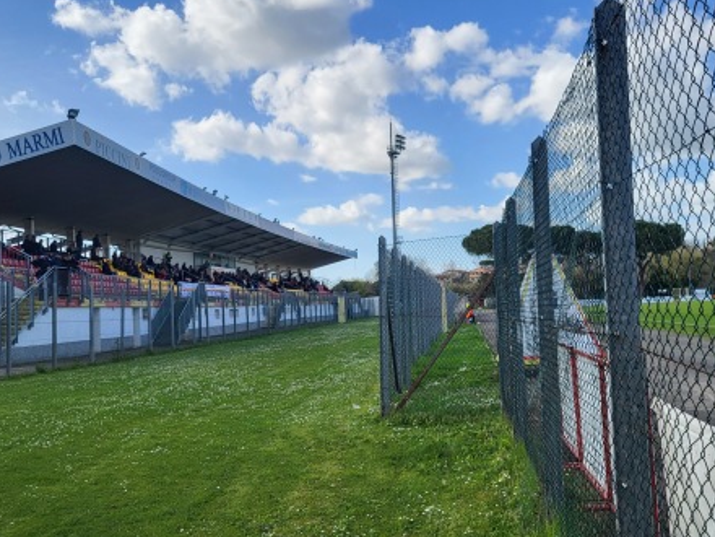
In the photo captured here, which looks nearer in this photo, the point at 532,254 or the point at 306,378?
the point at 532,254

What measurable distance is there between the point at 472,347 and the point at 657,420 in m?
17.5

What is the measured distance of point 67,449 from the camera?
788cm

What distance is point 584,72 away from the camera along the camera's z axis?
2.97 metres

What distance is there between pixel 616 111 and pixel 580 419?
3606 mm

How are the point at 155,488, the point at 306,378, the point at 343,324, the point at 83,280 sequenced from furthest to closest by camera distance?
the point at 343,324 → the point at 83,280 → the point at 306,378 → the point at 155,488

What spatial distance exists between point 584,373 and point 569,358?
277 millimetres

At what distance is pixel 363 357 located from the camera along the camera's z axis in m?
19.3

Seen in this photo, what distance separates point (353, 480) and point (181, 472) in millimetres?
1708

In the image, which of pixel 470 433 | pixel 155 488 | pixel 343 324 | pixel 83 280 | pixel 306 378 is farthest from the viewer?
pixel 343 324

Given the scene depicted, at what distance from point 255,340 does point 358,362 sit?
1448 cm

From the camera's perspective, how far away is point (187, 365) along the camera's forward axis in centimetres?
1903

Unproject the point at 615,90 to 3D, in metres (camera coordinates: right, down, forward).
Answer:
(0.94, -0.65, 2.50)

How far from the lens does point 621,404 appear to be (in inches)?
98.4

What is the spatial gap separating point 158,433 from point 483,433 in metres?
3.96

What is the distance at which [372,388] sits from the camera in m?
12.2

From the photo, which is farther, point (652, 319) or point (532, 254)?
point (532, 254)

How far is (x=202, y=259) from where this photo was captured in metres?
51.9

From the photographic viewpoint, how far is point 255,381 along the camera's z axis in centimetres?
1411

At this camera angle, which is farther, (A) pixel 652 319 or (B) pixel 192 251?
(B) pixel 192 251

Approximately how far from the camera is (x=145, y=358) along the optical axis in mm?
22588

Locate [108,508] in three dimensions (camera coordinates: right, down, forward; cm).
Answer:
(-199, 192, 564)

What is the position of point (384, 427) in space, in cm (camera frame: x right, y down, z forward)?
(33, 192, 843)
